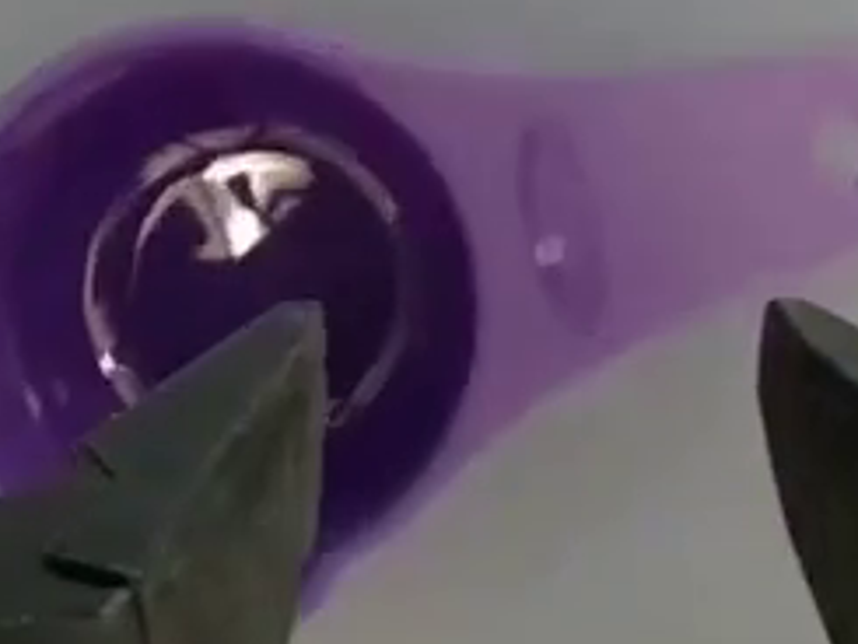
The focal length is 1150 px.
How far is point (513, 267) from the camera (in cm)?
18.4
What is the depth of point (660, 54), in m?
0.189
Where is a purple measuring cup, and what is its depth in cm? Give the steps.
Pixel: (225, 169)
Edges: (375, 539), (395, 64)
Size in the image = sqrt((395 - 375)^2 + (539 - 64)^2) = 475 px
True size: about 7.6 cm
Distance = focal length * true size / size in the image = 1150 * 7.6 / 475 = 18.4 cm
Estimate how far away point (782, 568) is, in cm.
18.6
